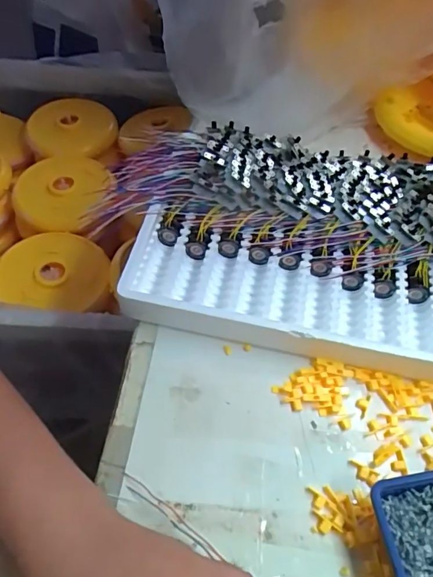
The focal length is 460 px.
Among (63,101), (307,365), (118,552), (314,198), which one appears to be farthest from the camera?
(63,101)

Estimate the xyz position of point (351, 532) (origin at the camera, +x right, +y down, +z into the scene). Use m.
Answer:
(0.104, 0.189, 0.352)

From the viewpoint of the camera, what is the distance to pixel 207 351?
43.6cm

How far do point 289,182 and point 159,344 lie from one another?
0.228 meters

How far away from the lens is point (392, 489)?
13.38 inches

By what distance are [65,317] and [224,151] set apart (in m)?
0.303

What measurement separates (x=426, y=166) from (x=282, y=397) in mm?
319

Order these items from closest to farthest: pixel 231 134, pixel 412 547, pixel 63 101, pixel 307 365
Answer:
pixel 412 547 → pixel 307 365 → pixel 231 134 → pixel 63 101

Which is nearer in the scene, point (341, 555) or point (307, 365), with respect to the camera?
point (341, 555)

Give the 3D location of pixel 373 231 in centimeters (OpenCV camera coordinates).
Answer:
(16.7, -6.1, 48.4)

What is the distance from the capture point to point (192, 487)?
36.7 centimetres

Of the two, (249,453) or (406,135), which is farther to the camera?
(406,135)

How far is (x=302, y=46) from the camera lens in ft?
2.044

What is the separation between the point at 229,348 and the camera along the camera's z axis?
438mm

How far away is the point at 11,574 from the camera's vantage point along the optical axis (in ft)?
0.978

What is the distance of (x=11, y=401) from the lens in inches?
12.84

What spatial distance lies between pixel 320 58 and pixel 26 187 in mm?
554

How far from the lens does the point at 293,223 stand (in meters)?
0.486

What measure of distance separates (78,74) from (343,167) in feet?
2.407

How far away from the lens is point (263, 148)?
0.533m

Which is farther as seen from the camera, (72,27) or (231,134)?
(72,27)

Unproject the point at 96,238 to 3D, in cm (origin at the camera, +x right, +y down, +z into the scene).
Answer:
(-21.3, -8.9, 80.5)

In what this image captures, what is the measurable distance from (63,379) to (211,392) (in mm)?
383
